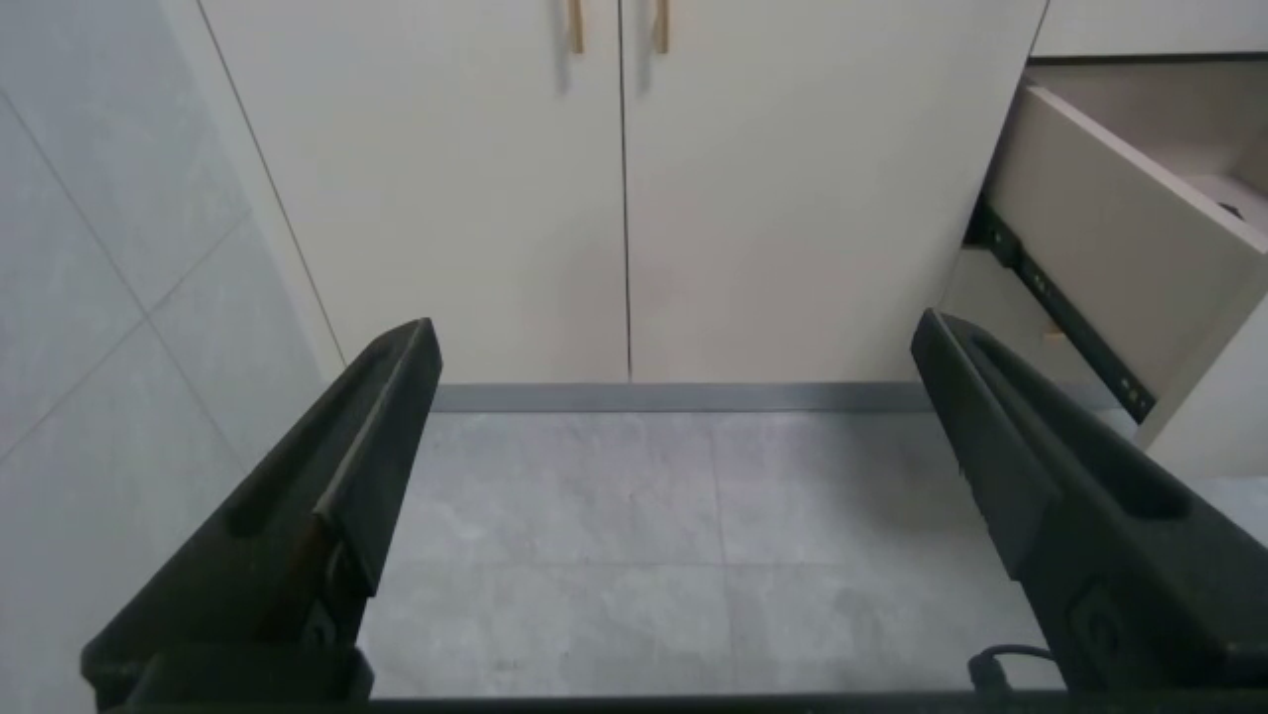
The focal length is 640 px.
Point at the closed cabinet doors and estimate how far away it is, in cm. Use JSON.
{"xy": [593, 179], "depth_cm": 74.0}
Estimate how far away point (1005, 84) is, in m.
0.668
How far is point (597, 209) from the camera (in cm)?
76.5
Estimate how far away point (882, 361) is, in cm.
93.1
